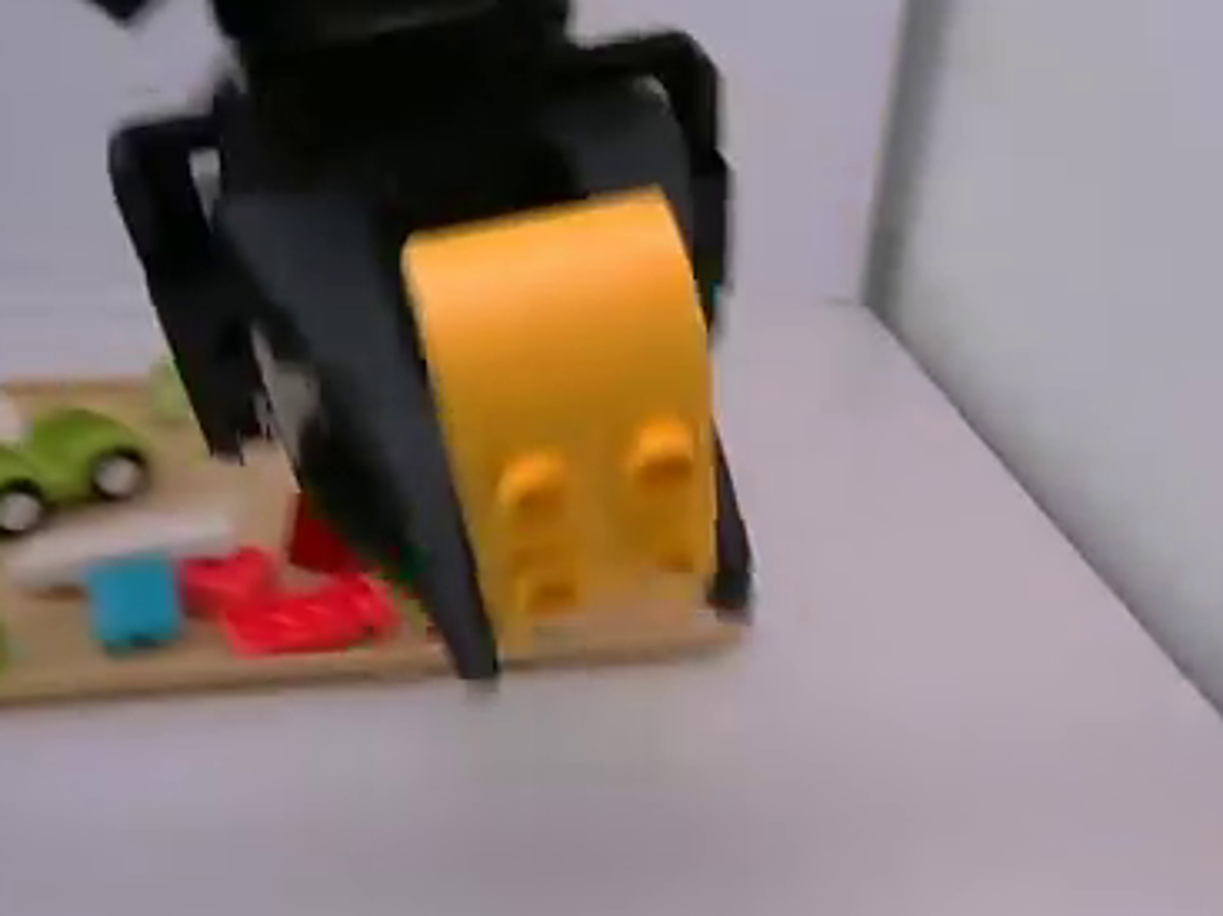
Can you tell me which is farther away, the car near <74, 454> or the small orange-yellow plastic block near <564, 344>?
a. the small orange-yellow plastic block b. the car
b. the car
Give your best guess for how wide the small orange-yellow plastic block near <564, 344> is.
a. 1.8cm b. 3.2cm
b. 3.2cm
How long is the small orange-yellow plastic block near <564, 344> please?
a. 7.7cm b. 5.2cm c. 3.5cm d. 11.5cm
b. 5.2cm
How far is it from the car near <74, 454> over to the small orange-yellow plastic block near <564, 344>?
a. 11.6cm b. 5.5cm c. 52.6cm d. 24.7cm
c. 52.6cm
